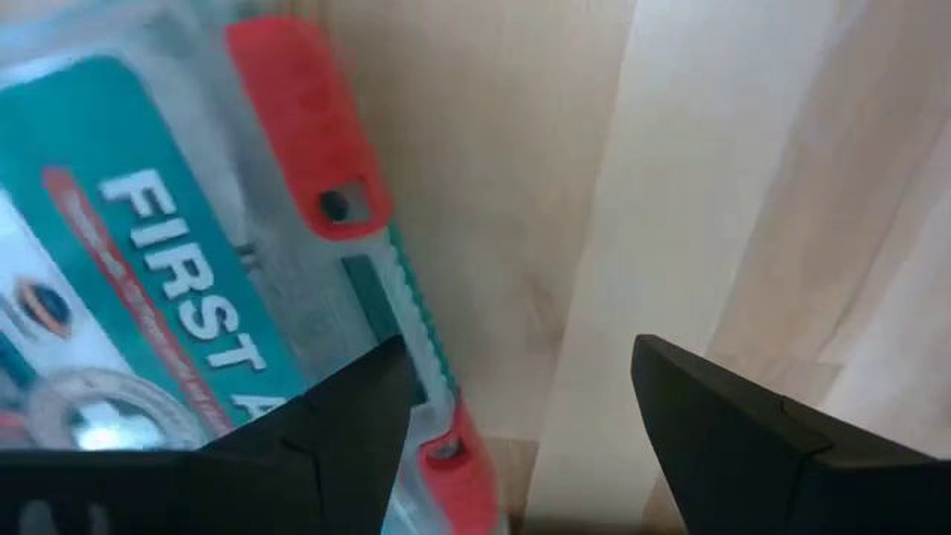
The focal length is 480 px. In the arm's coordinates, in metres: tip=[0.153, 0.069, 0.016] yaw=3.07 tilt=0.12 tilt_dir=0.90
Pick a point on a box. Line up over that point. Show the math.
Box: pixel (164, 297)
Where the gripper would land: (521, 282)
Error right in the image: about -0.066 m
Error up in the image: about 0.022 m, ignoring height (the point only appears below the landing spot because of the viewpoint)
Image right, in the arm's axes = (cos(yaw), sin(yaw)) = (cos(3.07), sin(3.07)) = (-0.997, 0.072)
Image up, in the arm's axes = (-sin(yaw), cos(yaw)) = (-0.072, -0.997)
Move = error right * image right + error up * image up = -0.066 * (-0.997, 0.072) + 0.022 * (-0.072, -0.997) = (0.064, -0.027) m
Goal = tip + move = (0.153, 0.069) + (0.064, -0.027) = (0.217, 0.042) m
Length of the move = sqrt(0.064^2 + (-0.027)^2) = 0.069 m
Lined up before moving (within 0.02 m)? 0.069 >= 0.02, so no
